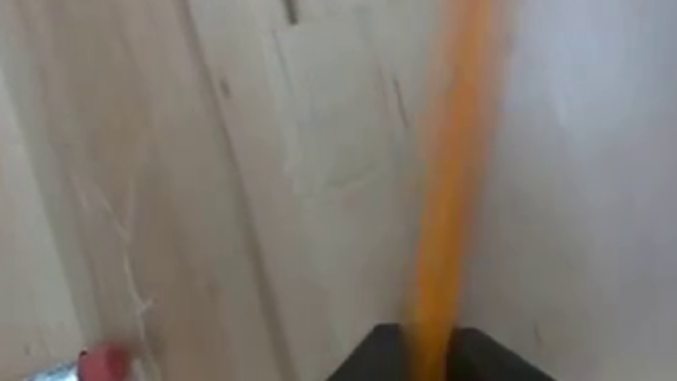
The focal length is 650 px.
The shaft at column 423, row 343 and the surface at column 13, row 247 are 6.6 cm apart.
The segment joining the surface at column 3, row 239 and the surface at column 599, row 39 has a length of 9.5 cm.
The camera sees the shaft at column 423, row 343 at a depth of 9.7 cm.
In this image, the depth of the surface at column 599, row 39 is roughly 9.1 cm.
